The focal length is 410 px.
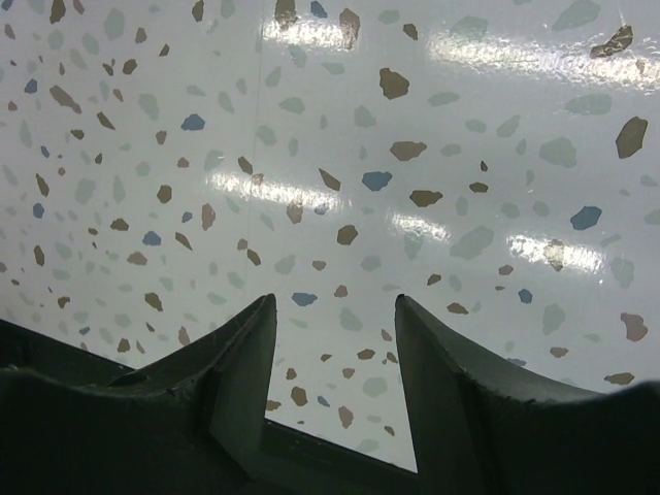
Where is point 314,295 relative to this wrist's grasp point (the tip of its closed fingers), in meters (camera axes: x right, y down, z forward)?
(-0.016, 0.012, 0.145)

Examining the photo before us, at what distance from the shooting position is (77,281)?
1.203 feet

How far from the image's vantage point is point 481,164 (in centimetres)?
23.3

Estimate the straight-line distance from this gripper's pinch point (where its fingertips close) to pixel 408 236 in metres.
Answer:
0.123

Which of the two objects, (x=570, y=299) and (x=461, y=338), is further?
(x=570, y=299)

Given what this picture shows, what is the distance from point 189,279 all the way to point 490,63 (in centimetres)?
26.1

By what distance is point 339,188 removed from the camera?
263mm

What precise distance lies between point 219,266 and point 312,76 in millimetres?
155

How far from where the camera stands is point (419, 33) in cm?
22.2

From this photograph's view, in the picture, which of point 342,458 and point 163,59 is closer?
point 163,59

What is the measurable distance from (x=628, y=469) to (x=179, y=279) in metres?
0.331

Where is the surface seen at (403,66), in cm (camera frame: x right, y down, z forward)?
(3.7, -10.6, 22.9)

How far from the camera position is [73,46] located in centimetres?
29.0

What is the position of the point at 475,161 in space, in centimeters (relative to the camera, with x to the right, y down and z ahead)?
(7.9, -5.3, 23.4)

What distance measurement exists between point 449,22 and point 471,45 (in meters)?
0.018

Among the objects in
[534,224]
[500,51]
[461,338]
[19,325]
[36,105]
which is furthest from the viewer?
[19,325]

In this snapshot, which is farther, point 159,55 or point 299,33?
point 159,55

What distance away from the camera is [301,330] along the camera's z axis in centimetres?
30.8

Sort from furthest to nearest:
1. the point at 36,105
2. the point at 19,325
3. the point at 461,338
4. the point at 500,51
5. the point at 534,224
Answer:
the point at 19,325, the point at 36,105, the point at 534,224, the point at 500,51, the point at 461,338

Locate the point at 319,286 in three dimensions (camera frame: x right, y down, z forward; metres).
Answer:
(-0.014, 0.023, 0.291)

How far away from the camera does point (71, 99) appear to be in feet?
1.002

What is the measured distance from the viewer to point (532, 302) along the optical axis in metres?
0.249

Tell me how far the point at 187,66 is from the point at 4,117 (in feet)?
0.610

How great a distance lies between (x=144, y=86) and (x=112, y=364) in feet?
0.852

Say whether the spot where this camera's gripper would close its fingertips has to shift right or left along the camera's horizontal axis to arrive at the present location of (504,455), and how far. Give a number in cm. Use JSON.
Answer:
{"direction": "right", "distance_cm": 2.5}

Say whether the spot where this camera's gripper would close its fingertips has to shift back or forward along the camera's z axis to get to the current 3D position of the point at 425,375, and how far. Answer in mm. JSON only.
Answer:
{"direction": "back", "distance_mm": 50}

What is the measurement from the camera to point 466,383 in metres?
0.071
